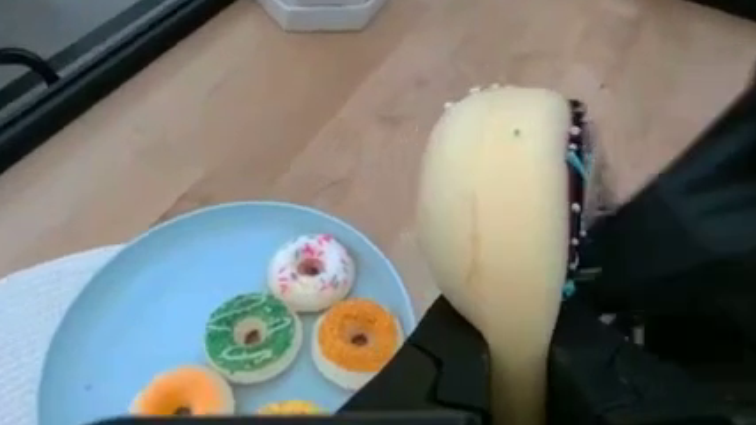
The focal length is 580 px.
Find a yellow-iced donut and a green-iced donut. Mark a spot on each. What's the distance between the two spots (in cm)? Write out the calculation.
Yellow-iced donut: at (186, 392), depth ≈ 27.8 cm
Green-iced donut: at (252, 333), depth ≈ 30.3 cm
Difference in the image plane ≈ 3.3 cm
Depth difference = 30.3 - 27.8 = 2.5 cm
Total distance = sqrt(difference in the image plane^2 + depth difference^2) = sqrt(3.3^2 + 2.5^2) = 4.1 cm
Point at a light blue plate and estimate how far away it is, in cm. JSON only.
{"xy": [131, 330], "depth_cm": 30.9}
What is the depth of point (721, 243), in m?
0.124
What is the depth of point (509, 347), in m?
0.081
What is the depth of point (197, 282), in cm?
33.3
